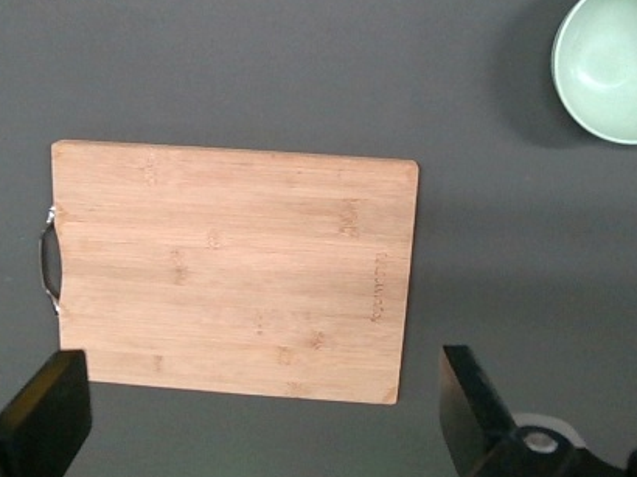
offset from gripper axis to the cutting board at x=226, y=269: 6 cm left and 7 cm down.
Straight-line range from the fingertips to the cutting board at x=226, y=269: 40 cm.
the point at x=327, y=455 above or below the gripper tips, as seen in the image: Below.
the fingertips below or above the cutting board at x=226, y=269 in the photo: Below.
